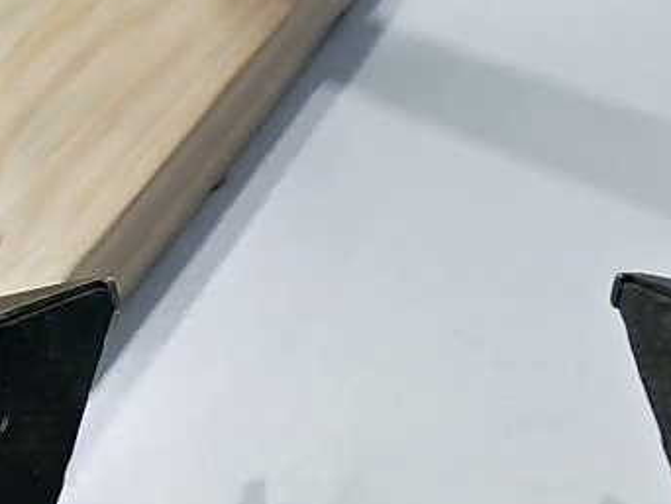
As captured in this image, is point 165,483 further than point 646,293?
Yes

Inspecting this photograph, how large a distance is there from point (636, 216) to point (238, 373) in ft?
0.41

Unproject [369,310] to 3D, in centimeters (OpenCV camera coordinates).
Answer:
(0.9, 1.6, 15.7)

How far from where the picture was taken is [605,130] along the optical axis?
18.9 cm

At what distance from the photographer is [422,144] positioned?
184 millimetres

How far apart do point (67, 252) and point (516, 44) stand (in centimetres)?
15.9

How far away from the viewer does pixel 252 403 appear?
0.14 meters

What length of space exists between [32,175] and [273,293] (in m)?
0.06

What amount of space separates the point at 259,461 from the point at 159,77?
0.333 feet

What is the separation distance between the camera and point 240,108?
6.68 inches

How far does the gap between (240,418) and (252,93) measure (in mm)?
90

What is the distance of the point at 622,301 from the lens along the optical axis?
0.09m

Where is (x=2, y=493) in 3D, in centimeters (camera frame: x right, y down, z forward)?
(-3.9, 2.8, 7.2)

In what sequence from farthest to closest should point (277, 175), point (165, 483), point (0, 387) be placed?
point (277, 175) > point (165, 483) > point (0, 387)

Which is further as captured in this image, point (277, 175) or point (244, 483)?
point (277, 175)

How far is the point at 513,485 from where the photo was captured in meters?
0.14

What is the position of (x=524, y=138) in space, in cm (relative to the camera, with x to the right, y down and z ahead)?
(6.0, -3.6, 18.6)

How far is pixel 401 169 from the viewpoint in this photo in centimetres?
17.9

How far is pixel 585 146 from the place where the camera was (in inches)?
7.32

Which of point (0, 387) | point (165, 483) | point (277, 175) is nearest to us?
point (0, 387)

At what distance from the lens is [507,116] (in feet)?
0.62

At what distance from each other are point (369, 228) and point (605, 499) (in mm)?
90
